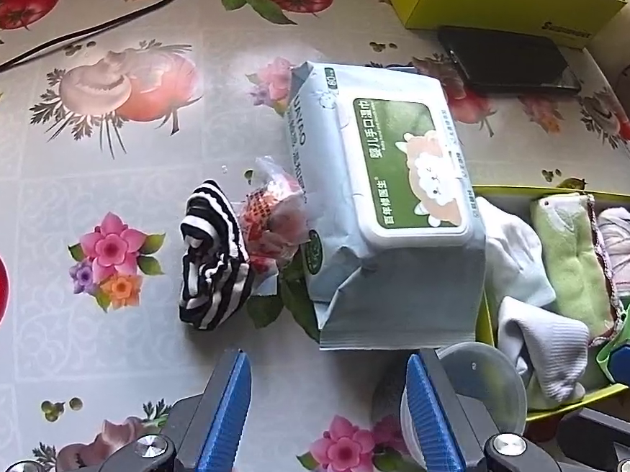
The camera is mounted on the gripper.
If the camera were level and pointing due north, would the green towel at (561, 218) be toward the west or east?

East

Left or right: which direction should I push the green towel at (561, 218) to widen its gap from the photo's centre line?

Right

